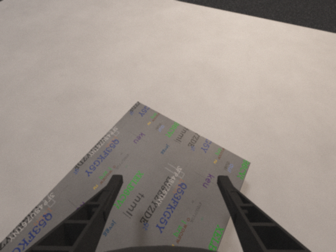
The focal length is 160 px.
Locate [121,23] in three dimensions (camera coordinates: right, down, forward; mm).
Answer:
(-107, -235, 370)

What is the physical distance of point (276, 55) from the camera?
0.322m

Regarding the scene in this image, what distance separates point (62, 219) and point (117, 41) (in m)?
0.322

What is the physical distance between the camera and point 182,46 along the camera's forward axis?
1.087 feet

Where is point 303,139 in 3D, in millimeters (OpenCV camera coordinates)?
(189, 19, 224)

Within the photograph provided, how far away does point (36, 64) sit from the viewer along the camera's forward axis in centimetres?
29.2

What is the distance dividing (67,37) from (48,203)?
13.35 inches

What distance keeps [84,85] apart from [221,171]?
9.73 inches

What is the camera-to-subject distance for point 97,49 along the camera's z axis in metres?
0.319

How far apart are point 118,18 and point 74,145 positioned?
12.92 inches

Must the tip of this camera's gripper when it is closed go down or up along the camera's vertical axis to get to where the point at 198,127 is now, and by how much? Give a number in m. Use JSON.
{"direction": "up", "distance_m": 0.034}

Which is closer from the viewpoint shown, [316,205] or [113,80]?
[316,205]

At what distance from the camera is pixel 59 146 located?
210 millimetres

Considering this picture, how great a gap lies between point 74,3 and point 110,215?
0.523 meters

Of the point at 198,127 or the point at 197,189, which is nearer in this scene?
the point at 197,189

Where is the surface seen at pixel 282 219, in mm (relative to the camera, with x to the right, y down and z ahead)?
(123, 100, 173)

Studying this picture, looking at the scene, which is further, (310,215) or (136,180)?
(310,215)

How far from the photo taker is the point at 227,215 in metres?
0.141

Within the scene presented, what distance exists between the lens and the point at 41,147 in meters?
0.209

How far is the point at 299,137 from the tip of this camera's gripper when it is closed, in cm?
21.7

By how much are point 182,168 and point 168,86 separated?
0.155 metres

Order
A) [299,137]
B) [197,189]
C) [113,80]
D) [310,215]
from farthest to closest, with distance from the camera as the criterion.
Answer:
[113,80] > [299,137] > [310,215] > [197,189]

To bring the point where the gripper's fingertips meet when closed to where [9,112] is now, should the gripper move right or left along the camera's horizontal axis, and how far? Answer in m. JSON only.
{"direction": "left", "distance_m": 0.234}

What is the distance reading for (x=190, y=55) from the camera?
315mm

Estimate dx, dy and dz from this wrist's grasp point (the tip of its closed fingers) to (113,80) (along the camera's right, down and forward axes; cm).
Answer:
(-9.5, -11.5, 16.4)

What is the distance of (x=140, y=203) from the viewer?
0.144 meters

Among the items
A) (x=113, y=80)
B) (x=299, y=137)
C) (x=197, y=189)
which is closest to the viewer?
(x=197, y=189)
